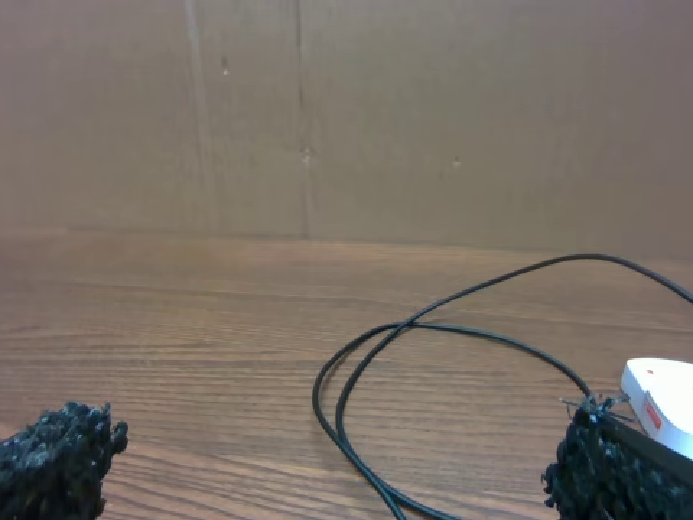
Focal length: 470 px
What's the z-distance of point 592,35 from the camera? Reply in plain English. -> Around 19.7 inches.
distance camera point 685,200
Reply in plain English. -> Looks like 21.7 inches.
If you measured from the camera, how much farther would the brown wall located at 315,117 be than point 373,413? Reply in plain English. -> The brown wall located at 315,117 sits 9.4 inches further back.
